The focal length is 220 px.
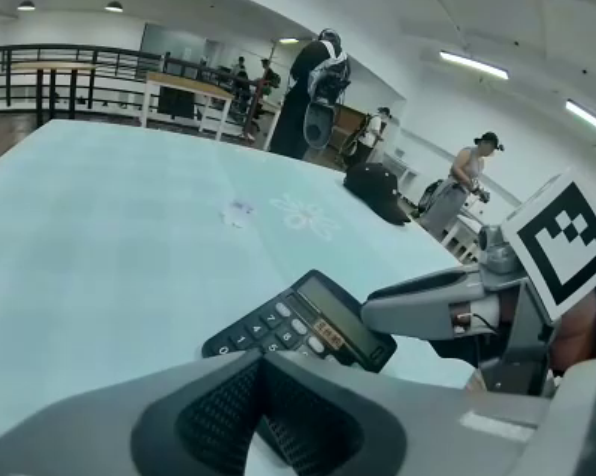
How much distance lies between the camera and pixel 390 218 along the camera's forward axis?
681 millimetres

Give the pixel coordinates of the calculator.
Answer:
(299, 324)

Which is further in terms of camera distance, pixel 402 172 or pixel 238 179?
pixel 402 172

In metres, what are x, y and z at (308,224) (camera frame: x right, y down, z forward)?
(0.021, -0.026, 0.438)

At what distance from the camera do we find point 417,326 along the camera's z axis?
6.68 inches

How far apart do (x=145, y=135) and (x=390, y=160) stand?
5.776m

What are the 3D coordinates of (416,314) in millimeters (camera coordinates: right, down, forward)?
(96, 60, 171)

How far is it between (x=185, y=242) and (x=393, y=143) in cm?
604.7

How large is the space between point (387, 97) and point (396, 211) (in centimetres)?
581.2

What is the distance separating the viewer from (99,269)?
0.168m

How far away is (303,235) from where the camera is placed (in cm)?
39.9

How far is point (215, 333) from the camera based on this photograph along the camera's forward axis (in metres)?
0.185

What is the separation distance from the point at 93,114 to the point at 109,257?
3.648m

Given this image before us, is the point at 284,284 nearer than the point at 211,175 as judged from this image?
Yes

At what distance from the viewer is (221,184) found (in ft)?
1.365

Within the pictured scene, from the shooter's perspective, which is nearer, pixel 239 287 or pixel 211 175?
pixel 239 287

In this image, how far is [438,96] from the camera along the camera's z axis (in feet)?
13.707

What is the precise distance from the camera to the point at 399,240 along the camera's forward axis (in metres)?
0.596
